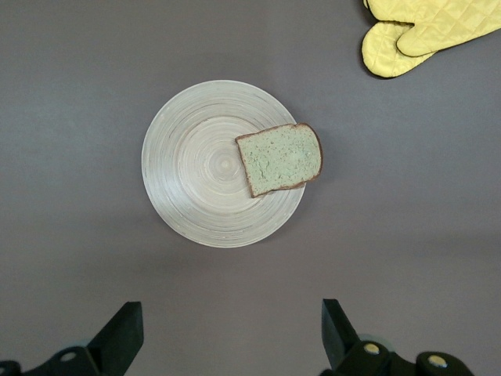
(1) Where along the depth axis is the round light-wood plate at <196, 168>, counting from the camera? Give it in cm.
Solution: ~58.1 cm
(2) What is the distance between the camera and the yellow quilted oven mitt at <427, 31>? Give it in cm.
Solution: ~51.7 cm
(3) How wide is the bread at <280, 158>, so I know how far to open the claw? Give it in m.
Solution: ~0.143 m
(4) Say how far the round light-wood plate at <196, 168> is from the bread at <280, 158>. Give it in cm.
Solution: ~16.5 cm
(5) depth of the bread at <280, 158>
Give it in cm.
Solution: ~53.3 cm
